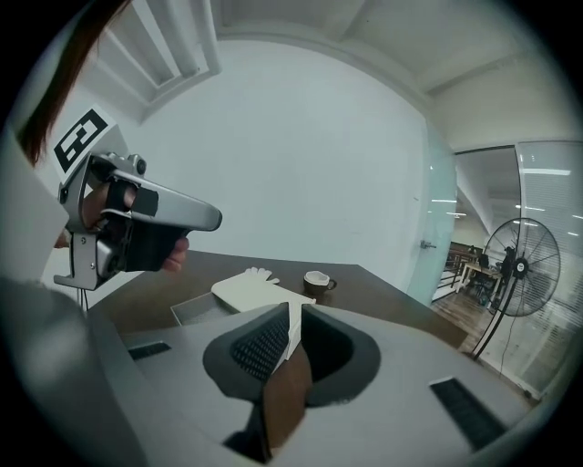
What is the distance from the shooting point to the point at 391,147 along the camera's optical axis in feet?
3.104

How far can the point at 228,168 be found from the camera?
0.744m

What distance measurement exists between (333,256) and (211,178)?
0.978 meters

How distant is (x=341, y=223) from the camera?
95.7 cm

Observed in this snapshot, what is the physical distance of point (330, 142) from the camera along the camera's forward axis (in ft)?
2.759

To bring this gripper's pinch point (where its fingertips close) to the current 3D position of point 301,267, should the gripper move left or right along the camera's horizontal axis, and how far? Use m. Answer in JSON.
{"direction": "right", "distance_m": 0.053}

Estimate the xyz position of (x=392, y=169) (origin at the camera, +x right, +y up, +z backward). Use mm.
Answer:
(852, 558, -980)

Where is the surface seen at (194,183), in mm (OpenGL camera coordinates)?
(-609, 308, -716)

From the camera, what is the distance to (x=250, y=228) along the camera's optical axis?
84.1cm

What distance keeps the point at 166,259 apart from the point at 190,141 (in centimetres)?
94.7

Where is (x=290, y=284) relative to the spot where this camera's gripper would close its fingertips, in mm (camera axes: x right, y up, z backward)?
(-8, -177, -500)

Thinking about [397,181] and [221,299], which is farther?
[397,181]

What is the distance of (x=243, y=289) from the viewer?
367 millimetres

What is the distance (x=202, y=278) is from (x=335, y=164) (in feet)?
3.343

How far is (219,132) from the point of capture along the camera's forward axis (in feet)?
2.244

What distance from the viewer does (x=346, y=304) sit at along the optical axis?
1.605 feet

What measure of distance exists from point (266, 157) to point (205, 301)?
806 millimetres

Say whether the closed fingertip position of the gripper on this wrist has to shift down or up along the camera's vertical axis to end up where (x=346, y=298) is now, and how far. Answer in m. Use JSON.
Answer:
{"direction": "down", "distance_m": 0.222}

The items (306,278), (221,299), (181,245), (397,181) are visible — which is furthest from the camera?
(397,181)

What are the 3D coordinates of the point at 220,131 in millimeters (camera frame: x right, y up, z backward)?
(-451, 634, -685)

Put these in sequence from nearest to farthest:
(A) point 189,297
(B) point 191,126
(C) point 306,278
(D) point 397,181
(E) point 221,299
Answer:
(E) point 221,299 → (A) point 189,297 → (C) point 306,278 → (B) point 191,126 → (D) point 397,181

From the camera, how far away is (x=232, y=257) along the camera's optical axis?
80.1 centimetres

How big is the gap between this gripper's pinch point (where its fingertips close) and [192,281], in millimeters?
552

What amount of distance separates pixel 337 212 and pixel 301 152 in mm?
469

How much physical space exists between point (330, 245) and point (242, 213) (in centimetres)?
63.2

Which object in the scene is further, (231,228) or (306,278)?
(231,228)

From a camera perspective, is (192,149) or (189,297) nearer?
(189,297)
